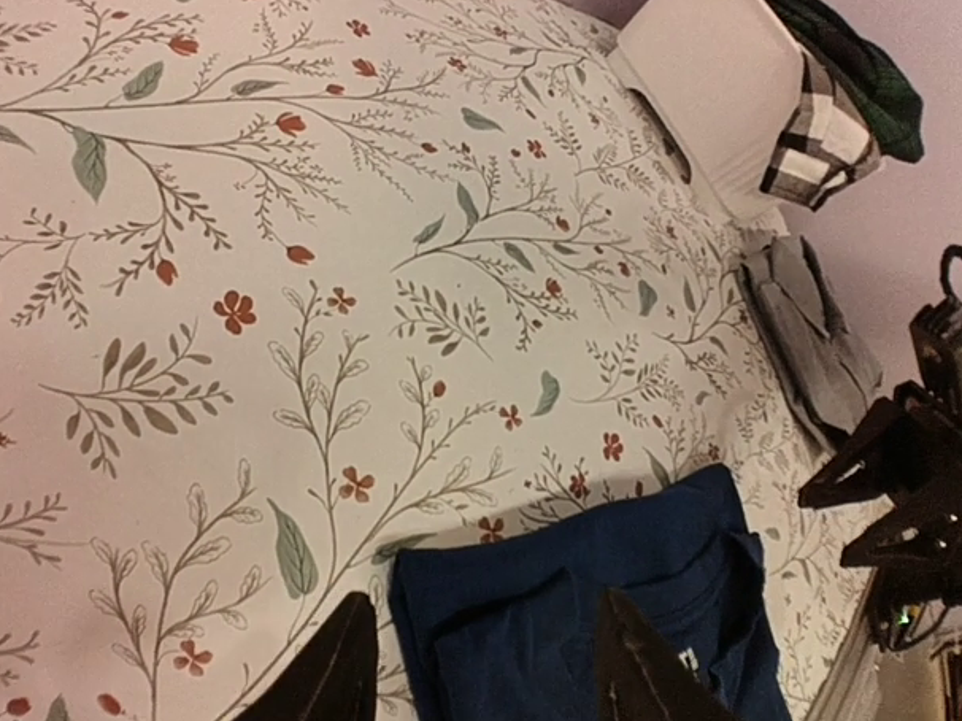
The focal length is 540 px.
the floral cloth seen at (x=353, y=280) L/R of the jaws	left
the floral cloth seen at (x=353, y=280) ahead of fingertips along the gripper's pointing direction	0.15m
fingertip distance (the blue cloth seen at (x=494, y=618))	0.10m
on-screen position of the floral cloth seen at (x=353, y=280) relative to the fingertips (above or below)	above
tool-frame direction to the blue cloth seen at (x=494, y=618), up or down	down
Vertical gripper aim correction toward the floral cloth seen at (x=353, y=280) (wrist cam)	up
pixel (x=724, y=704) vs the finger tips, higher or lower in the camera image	lower
